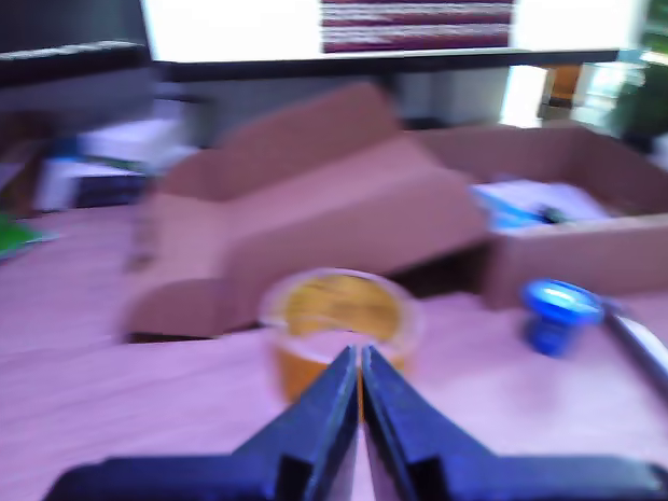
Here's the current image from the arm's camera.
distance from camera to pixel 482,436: 27cm
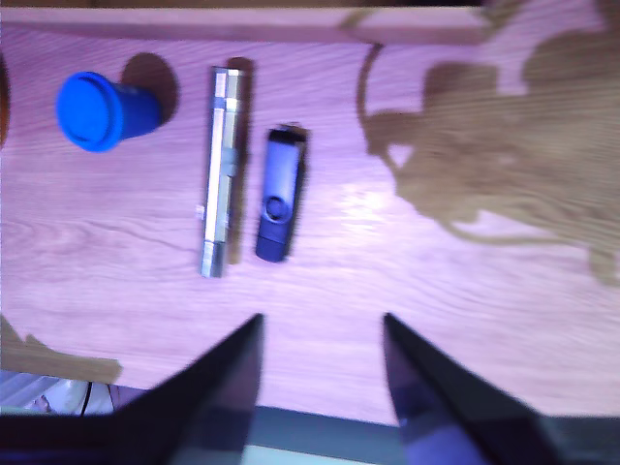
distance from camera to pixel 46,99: 27cm
